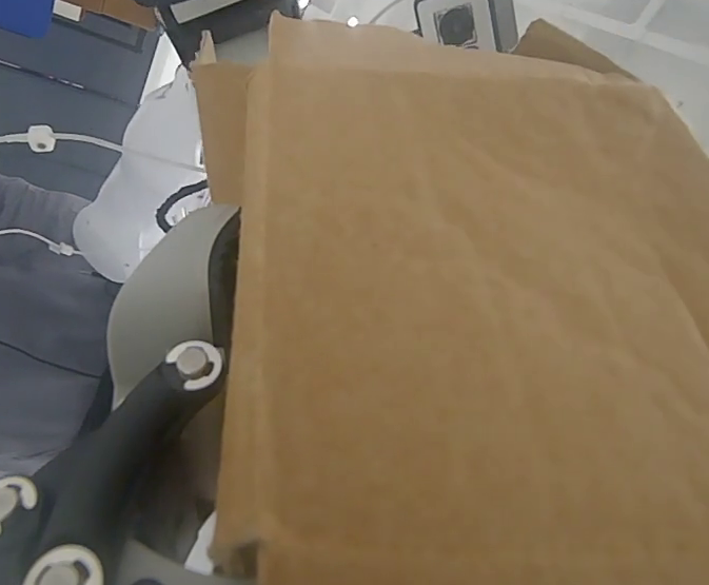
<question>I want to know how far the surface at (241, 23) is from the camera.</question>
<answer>About 17.7cm from the camera.</answer>
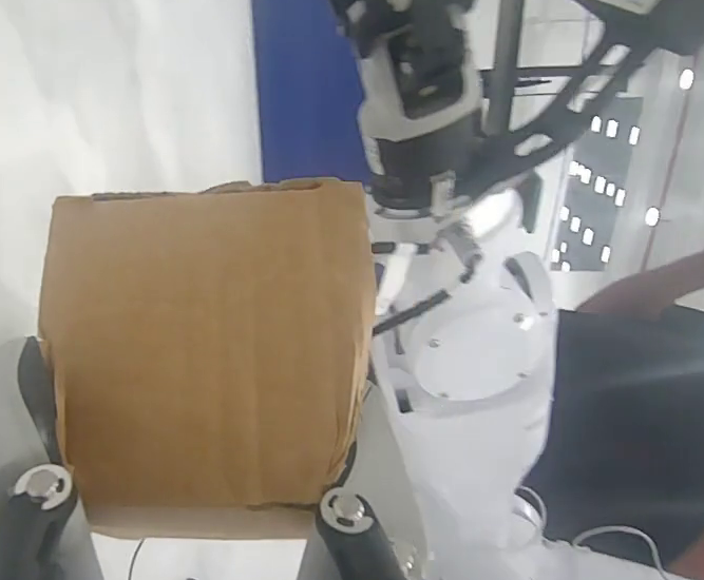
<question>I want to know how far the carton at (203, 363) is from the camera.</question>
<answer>About 10.8cm from the camera.</answer>
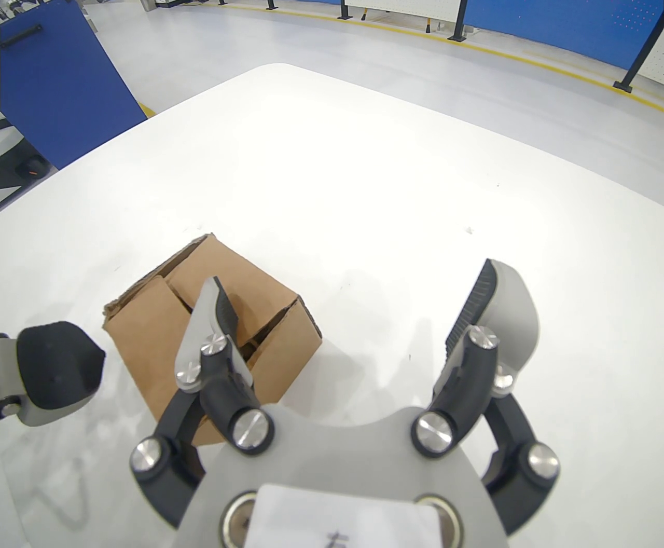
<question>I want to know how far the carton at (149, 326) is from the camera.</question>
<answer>About 11.8cm from the camera.</answer>
